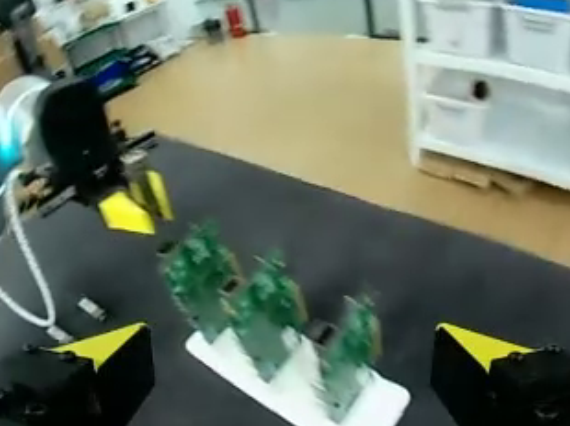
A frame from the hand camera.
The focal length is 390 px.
**How far does the boards seen at (271,292) lie from the point of view of this shot?**
Roughly 0.28 m.

**the depth at the spot at pixel (287,415)?**
It's roughly 0.32 m from the lens.

**whether the spot at pixel (379,54) is farther from the viewer than the spot at pixel (296,39)
Reply YES or NO.**
NO.

**If I'm looking through this camera, how far away is the spot at pixel (484,213)?**
It's about 1.44 m away.

